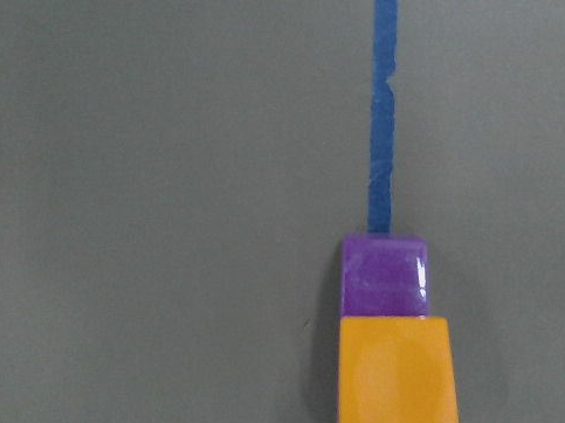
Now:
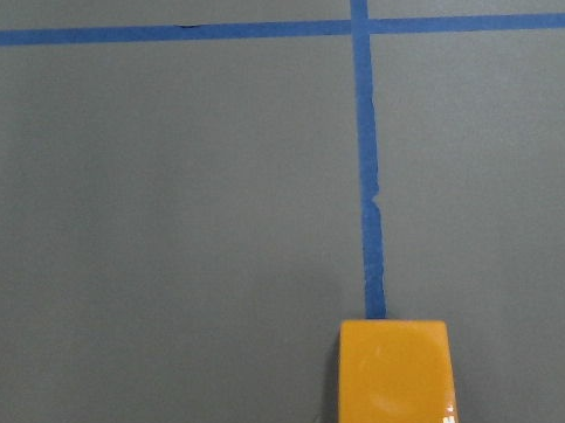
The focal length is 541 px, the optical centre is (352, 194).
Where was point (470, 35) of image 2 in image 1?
out of view
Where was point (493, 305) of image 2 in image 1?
[514, 216]
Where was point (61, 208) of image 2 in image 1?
[11, 69]
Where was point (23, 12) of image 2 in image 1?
out of view
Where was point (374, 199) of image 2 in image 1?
[389, 80]
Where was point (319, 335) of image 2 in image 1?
[315, 237]
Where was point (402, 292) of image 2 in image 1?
[413, 195]
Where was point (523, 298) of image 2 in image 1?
[550, 210]
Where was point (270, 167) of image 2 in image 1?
[263, 31]
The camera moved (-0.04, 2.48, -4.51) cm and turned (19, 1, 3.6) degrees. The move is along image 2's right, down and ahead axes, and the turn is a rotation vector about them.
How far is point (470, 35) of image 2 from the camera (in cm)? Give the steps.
In image 1: out of view, so can't triangulate
Depth ≈ 30.5 cm
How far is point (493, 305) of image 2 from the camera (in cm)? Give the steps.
In image 1: (514, 216)
Lens distortion: small
Corrected for the turn = (514, 216) rotated by (-19, -1, -3.6) degrees = (521, 393)
Shift in y = 393 - 305 = 88 px
Pixels from centre = 393 - 194 = 199 px
Depth = (focal length · move down - pixels from centre · move ahead) / shift = (541 · 2.48 - 199 · (-4.51)) / 88 = (1341.68 - (-897.49)) / 88 = 2239.17 / 88 = 25.4 cm
